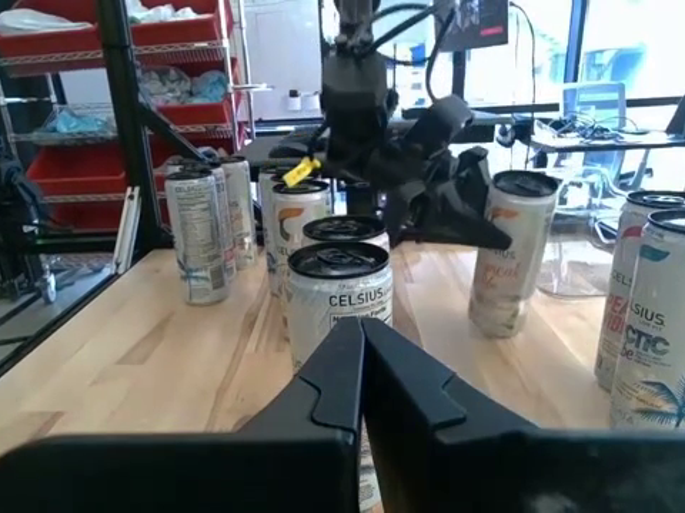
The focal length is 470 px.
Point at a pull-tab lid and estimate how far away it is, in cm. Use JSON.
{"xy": [330, 261], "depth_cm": 23.5}
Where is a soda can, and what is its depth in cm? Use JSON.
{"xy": [523, 190], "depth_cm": 39.5}
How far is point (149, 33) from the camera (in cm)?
250.0
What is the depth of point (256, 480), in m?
0.036
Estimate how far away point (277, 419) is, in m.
0.061
